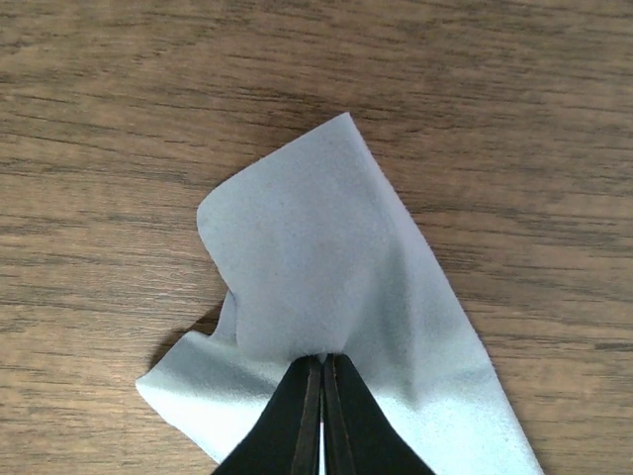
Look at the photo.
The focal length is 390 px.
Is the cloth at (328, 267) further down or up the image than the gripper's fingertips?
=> up
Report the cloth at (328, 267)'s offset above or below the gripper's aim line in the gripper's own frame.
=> 1.2 inches up
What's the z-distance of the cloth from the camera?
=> 3.4 inches
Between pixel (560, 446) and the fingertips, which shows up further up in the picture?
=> the fingertips
